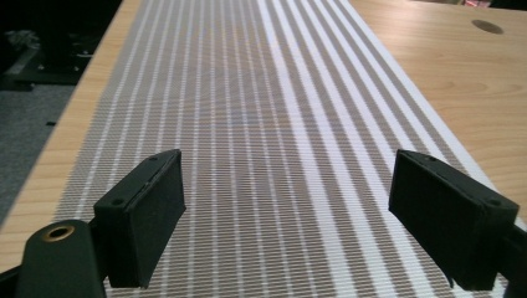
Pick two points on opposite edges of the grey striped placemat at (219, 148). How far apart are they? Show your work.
Physical size ~ 29.9 cm
Edge pixels: (82, 148), (462, 148)
Size in the image = 462 - 82 = 380 px
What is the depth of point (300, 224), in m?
0.165
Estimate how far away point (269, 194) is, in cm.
17.6
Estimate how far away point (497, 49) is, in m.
0.386
